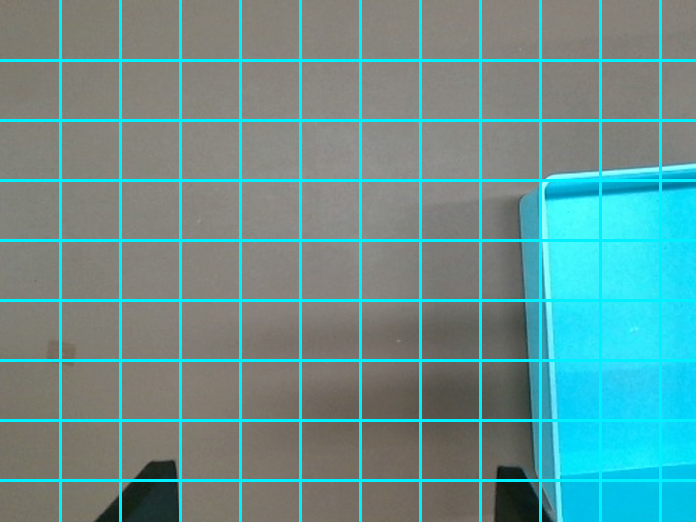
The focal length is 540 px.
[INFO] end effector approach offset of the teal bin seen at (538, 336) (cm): 34
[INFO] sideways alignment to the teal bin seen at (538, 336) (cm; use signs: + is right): 16
